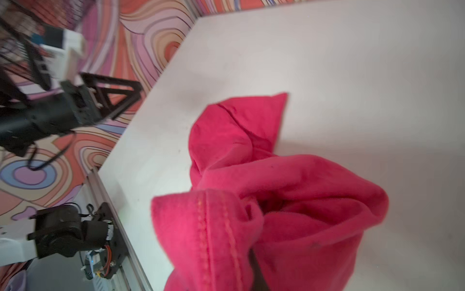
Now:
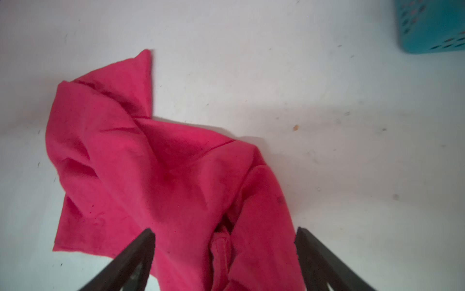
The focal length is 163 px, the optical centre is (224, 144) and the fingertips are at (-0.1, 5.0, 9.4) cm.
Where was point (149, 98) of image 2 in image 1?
[275, 134]
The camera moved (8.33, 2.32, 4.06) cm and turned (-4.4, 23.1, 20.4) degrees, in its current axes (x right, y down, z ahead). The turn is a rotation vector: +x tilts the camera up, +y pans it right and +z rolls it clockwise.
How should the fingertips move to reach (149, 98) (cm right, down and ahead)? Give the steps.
Same point in image 1: (275, 134)
Lens distortion: small
With the camera's turn undone = (275, 134) rotated by (4.4, -23.1, -20.4) degrees = (200, 117)
Disparity in x = 200 - 149 = 51 px
Pixels from centre = 200 - 224 = -24 px
Depth = (focal length × move right - pixels from centre × move ahead) / disparity = (163 × 8.33 - (-24) × 4.06) / 51 = (1357.79 - (-97.44)) / 51 = 1455.23 / 51 = 28.5 cm
Right of the camera ≈ -13.1 cm
Down from the camera ≈ -7.6 cm
From the fingertips = (right, down, depth) - fingertips = (-13.1, -7.6, 28.5) - (-0.1, 5.0, 9.4) = (-13.0, -12.6, 19.1) cm
Between the fingers? no
